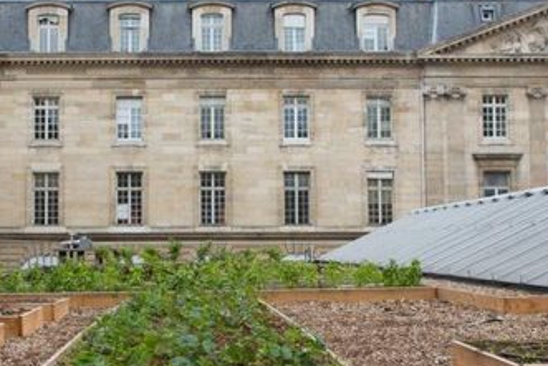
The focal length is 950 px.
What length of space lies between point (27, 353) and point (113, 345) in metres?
1.50

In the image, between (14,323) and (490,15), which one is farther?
(490,15)

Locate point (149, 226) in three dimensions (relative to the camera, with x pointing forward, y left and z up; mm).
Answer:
(32440, 4241, -1474)

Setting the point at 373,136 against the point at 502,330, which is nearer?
the point at 502,330

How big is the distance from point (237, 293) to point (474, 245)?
585cm

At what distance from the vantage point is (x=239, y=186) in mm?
32912

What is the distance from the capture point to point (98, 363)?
6.02 metres

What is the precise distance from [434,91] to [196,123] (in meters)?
8.22

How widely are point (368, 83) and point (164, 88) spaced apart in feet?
23.0

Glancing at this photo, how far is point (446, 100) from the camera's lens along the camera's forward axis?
33148 mm

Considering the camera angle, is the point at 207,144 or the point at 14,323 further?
the point at 207,144

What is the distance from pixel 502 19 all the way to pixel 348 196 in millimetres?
7846

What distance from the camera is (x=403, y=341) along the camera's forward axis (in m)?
8.86

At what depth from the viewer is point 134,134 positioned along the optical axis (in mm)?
32828

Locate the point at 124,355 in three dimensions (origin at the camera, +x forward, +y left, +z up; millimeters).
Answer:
(6818, 1068, -1236)

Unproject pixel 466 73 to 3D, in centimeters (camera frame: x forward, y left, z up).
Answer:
(3311, -652, 374)

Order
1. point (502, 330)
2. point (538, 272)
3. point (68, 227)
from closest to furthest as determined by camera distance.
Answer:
point (502, 330) → point (538, 272) → point (68, 227)

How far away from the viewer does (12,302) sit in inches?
503

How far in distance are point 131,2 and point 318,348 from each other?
2714cm

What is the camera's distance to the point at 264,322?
9.95 metres

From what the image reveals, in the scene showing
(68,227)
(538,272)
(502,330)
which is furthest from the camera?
(68,227)

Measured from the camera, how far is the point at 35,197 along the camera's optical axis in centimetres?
3238

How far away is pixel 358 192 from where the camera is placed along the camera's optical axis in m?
33.0
